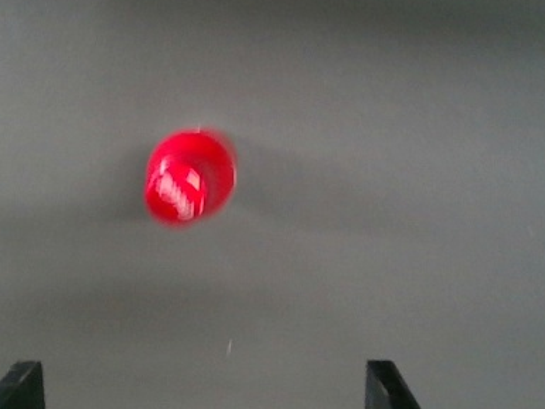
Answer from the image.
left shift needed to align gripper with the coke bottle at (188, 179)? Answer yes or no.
yes
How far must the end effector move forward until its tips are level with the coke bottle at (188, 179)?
12.6 centimetres in the pointing direction.
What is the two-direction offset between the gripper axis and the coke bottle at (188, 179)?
Go 1.3 centimetres to the left and 4.0 centimetres up.
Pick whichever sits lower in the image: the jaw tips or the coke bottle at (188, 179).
The jaw tips are lower in the image.
